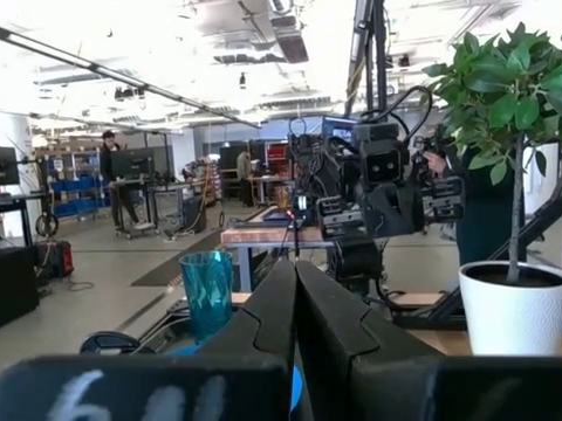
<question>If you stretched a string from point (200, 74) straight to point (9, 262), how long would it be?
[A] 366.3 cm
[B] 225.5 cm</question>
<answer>A</answer>
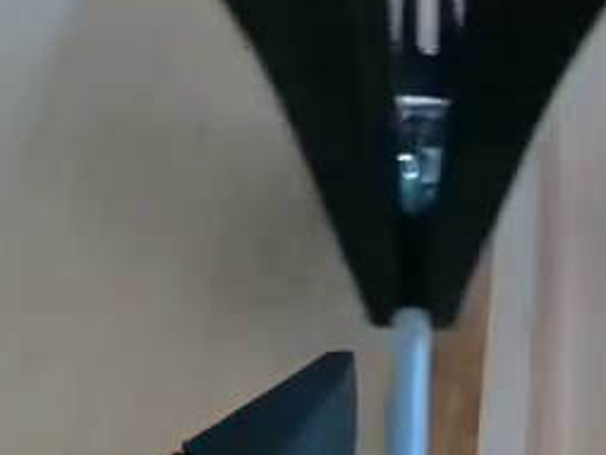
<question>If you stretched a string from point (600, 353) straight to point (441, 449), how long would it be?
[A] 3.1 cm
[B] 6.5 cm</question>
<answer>A</answer>
